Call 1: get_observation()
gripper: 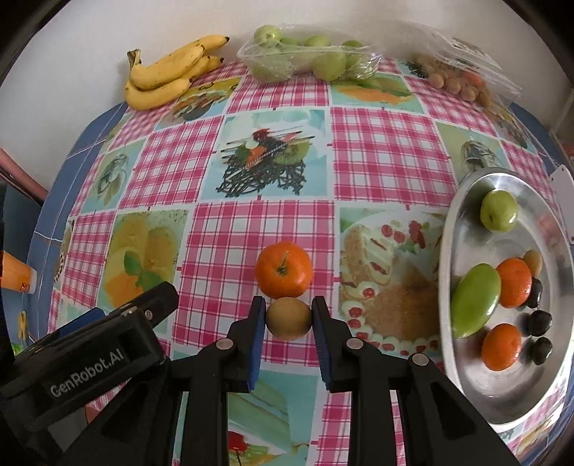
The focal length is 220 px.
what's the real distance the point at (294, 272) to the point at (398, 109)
0.226 metres

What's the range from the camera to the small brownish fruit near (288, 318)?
0.109 metres

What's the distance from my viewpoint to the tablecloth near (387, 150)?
0.180 metres

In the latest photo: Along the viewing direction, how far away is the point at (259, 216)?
0.176 metres

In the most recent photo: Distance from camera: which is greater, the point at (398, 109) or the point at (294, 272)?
The point at (398, 109)

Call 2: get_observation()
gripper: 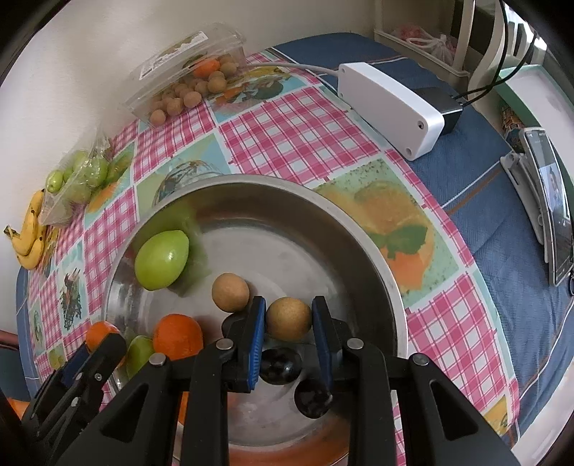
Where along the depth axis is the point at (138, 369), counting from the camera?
0.121 metres

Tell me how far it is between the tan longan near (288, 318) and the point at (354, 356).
0.045 metres

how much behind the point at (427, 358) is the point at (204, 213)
0.104 metres

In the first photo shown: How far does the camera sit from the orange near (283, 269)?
0.130 metres

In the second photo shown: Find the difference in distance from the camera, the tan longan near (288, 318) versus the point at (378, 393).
0.058 metres

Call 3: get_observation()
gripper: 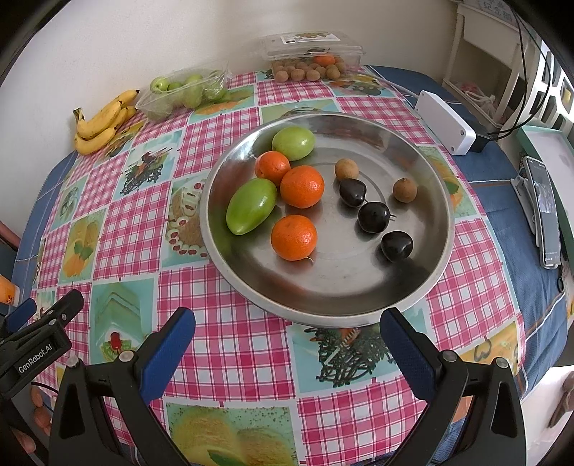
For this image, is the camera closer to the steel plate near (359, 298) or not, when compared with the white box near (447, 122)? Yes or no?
Yes

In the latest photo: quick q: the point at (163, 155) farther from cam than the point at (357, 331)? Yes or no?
Yes

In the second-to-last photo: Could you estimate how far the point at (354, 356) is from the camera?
0.071 metres

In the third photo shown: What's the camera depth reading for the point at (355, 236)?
0.195 metres

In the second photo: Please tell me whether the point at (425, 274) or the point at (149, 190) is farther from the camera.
The point at (149, 190)

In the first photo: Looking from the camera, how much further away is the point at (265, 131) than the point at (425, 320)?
0.078 metres

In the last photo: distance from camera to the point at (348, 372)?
0.146 metres

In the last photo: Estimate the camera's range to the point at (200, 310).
0.180 metres

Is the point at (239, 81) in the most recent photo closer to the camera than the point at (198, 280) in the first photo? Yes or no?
No

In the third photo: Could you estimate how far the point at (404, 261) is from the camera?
0.176 metres

